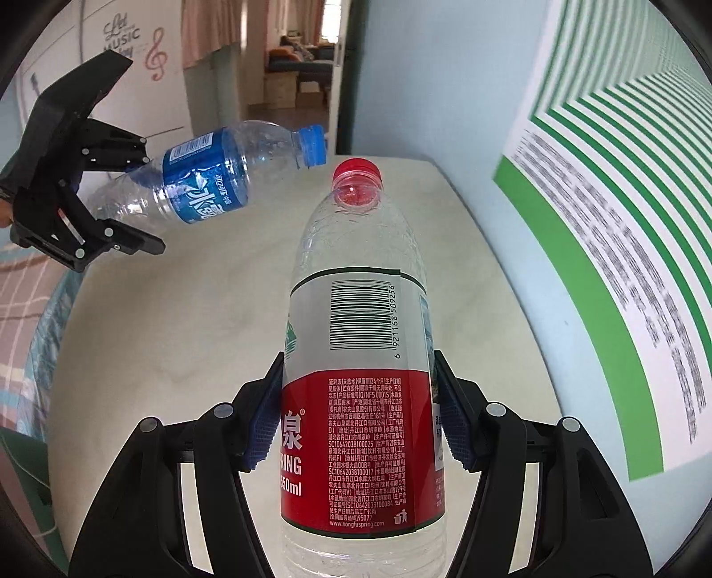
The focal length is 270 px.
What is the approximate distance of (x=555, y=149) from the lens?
0.255 meters

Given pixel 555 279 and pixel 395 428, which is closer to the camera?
pixel 395 428

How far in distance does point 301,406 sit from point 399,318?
4.3cm

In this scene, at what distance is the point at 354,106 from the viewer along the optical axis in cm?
140.0

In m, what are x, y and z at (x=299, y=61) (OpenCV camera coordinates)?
(-0.818, -3.044, 2.632)

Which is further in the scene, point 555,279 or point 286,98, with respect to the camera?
point 286,98

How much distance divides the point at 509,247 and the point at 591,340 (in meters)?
0.200

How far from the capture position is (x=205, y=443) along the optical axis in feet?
0.180

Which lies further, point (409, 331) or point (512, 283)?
point (512, 283)

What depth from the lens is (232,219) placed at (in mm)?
363

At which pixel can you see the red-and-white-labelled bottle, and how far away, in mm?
(360, 355), 82 mm

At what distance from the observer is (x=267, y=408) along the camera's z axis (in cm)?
7.9

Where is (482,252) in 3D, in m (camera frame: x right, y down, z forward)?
(0.186, -0.056, 0.385)

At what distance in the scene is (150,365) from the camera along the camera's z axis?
218mm

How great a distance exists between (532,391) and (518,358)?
0.045m

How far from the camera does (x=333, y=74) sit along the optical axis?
41.97 inches

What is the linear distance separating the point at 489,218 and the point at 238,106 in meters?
2.146

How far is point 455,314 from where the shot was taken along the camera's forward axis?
0.309 meters
